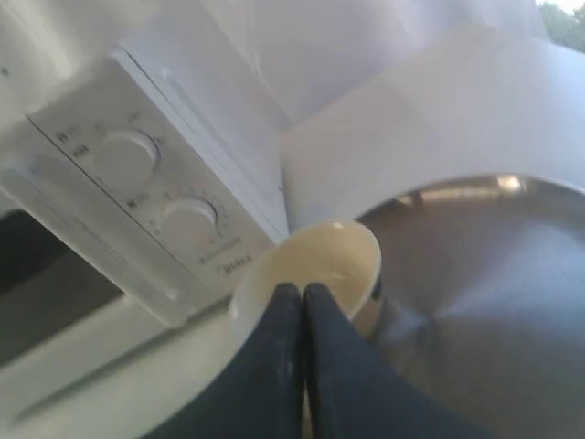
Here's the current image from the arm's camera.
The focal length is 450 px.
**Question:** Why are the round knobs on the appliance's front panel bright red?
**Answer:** They aren't red; the knobs are white or pale grey.

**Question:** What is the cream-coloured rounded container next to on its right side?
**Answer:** A large, round metal vessel

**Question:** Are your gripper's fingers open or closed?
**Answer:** Closed, or nearly closed

**Question:** Give me the range from the camera to the spot at pixel column 233, row 145.
**Answer:** About 0.443 m.

**Question:** Please tell me the depth of the spot seen at column 485, row 293 as seen from the camera.
**Answer:** About 0.285 m.

